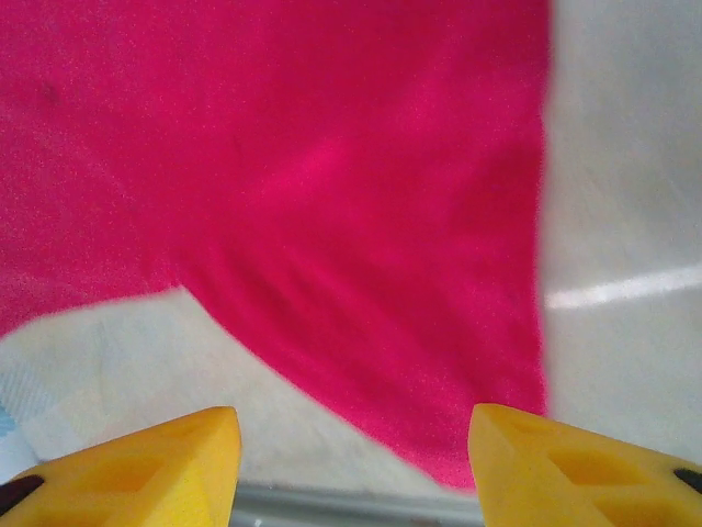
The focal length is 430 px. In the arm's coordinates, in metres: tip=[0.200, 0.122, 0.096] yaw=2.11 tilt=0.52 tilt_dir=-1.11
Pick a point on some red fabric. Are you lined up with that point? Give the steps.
Red fabric: pixel (323, 165)
Where the gripper would land: (467, 273)
Gap right in the picture ≈ -0.062 m
Gap up in the picture ≈ 0.036 m
Picture right, in the arm's axes = (cos(yaw), sin(yaw)) = (cos(2.11), sin(2.11)) = (-0.513, 0.858)
Picture up, in the arm's axes = (-sin(yaw), cos(yaw)) = (-0.858, -0.513)
Move = gap right × picture right + gap up × picture up = -0.062 × (-0.513, 0.858) + 0.036 × (-0.858, -0.513) = (0.001, -0.072) m
New position = tip + move = (0.200, 0.122) + (0.001, -0.072) = (0.201, 0.050) m
Distance to move = √(0.001² + (-0.072)²) = 0.072 m
Lined up (within 0.02 m)? 0.072 ≥ 0.02, so no
